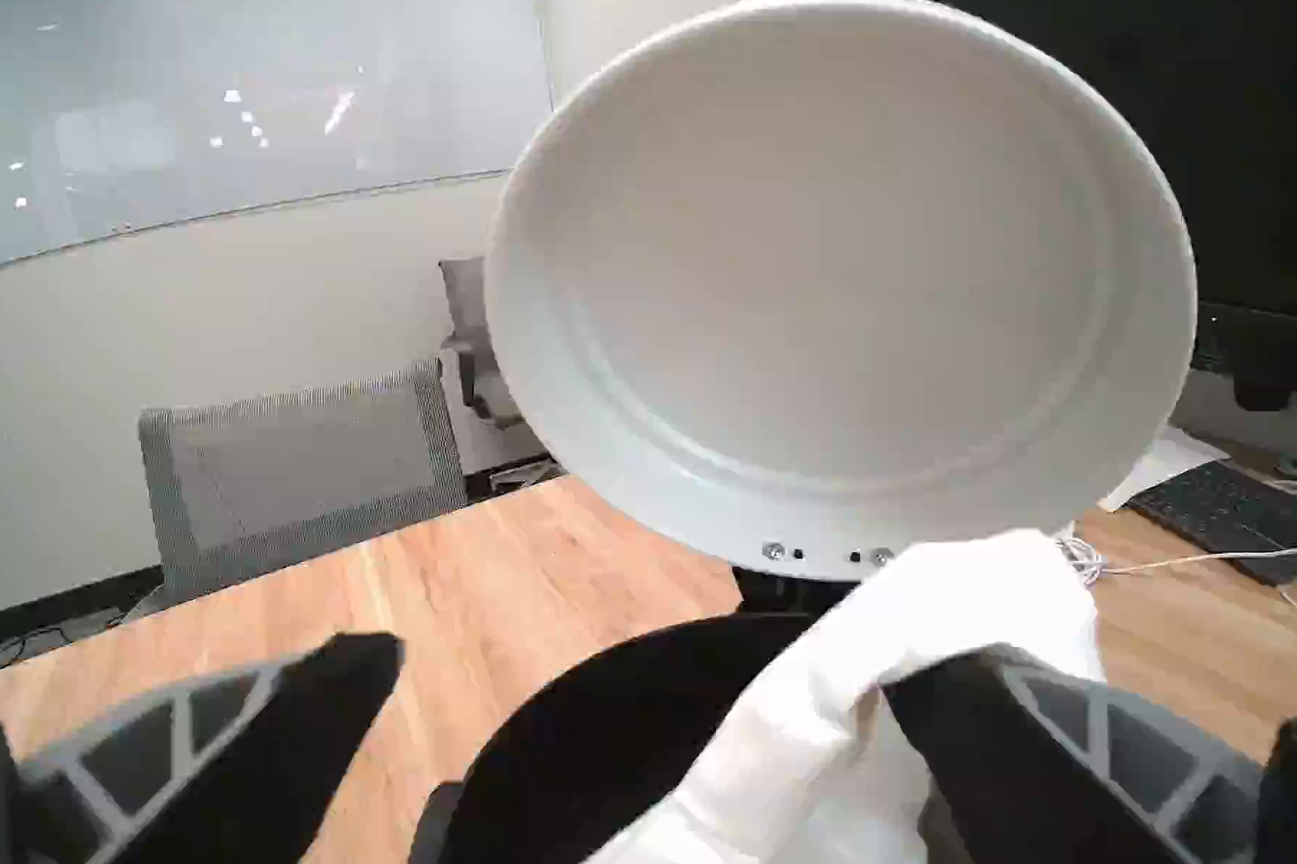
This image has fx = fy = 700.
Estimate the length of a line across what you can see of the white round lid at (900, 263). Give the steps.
Physical size ≈ 16.4 cm
Opposite edges: (500, 366), (1172, 194)
Size in pixels = √((1172 − 500)² + (366 − 194)²) = 694 px
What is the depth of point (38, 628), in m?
2.158
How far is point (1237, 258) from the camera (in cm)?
64.8
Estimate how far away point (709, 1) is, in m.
1.528
